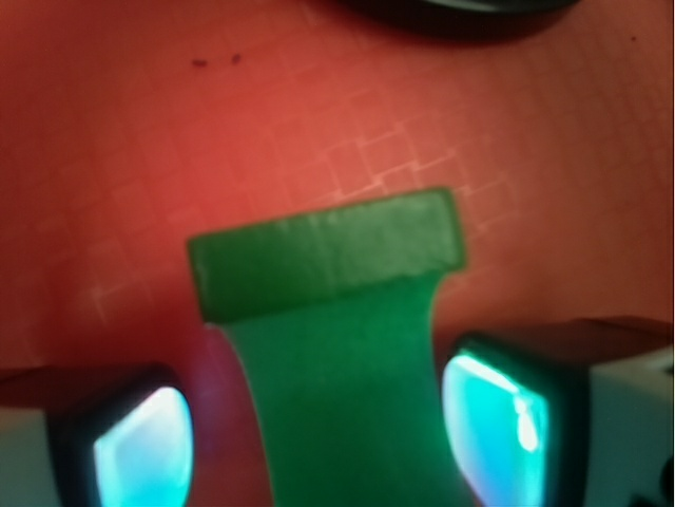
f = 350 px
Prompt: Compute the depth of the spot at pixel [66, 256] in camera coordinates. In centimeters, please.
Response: 7.0 centimeters

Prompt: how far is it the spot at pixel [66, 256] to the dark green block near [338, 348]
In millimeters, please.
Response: 60 millimeters

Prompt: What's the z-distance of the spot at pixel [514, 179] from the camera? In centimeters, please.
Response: 7.7 centimeters

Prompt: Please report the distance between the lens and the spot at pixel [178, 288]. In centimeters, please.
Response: 7.2 centimeters

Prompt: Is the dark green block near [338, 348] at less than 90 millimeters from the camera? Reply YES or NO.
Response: YES

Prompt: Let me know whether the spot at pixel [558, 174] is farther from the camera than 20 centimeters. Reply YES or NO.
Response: NO

